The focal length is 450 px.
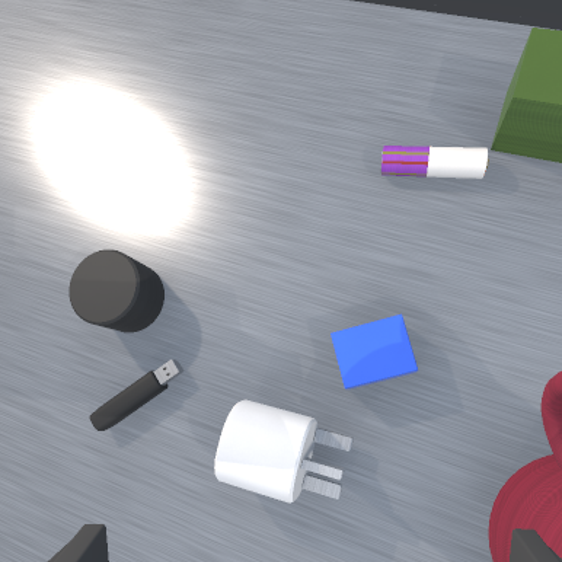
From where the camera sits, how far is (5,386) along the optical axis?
263 millimetres

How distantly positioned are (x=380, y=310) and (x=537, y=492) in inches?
4.08

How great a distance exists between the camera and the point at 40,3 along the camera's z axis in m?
0.328

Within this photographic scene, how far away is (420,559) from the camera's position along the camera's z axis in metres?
0.192

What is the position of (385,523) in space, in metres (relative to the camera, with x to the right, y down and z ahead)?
(0.049, 0.113, 0.199)

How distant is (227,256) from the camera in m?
0.252

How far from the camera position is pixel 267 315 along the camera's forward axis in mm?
238

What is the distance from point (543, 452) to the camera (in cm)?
19.2

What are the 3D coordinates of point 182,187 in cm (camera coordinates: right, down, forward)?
(-5.6, -5.3, 26.9)

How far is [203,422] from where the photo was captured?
23.1cm

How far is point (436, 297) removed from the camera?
0.221 m

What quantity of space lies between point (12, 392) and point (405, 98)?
27.3 centimetres

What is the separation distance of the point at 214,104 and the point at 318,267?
0.118 meters

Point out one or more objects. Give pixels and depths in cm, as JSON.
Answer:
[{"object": "charger", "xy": [275, 453], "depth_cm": 18.2}, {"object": "battery", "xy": [434, 162], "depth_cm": 22.5}, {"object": "plug", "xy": [134, 396], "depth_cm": 23.0}, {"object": "block", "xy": [374, 353], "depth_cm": 20.1}, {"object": "cylinder", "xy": [115, 291], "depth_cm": 22.9}]
